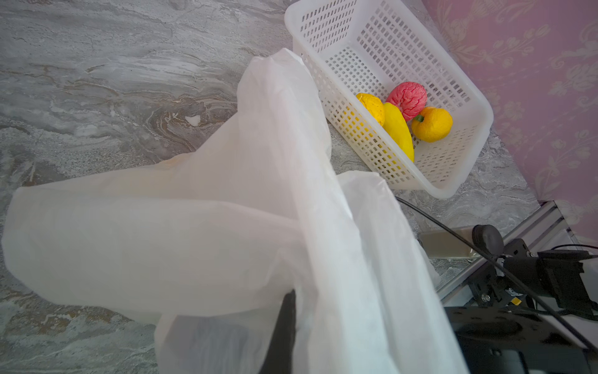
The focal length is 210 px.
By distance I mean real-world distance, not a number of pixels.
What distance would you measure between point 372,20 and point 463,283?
1.662ft

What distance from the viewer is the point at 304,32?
1.161ft

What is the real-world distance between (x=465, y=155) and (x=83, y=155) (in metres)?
0.556

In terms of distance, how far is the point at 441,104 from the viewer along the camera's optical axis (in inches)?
16.73

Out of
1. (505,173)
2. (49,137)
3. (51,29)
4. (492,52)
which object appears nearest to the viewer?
(49,137)

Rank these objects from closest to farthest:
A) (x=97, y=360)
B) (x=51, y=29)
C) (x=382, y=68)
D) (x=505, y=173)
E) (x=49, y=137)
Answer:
(x=97, y=360) < (x=49, y=137) < (x=51, y=29) < (x=382, y=68) < (x=505, y=173)

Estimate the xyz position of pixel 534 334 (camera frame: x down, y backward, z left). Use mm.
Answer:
(85, -126, -144)

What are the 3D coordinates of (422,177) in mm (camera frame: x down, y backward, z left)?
(-8, -297, -179)

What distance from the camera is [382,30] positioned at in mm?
423

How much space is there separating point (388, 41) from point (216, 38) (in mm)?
337

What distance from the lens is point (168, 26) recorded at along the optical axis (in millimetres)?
353

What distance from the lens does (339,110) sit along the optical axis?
0.329 m

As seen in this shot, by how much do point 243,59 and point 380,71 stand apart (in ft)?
0.975

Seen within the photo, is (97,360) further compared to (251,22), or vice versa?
(251,22)

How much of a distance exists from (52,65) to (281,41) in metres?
0.349

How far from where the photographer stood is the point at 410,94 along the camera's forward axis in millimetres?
394

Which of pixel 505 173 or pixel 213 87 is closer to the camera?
pixel 213 87

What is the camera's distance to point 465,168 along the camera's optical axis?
0.330m

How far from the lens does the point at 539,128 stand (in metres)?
0.547

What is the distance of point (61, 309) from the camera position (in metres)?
0.221

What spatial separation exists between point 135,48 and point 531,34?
867 millimetres

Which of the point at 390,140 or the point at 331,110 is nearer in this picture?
the point at 390,140

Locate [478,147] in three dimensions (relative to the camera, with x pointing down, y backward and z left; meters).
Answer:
(-0.056, -0.355, -0.308)
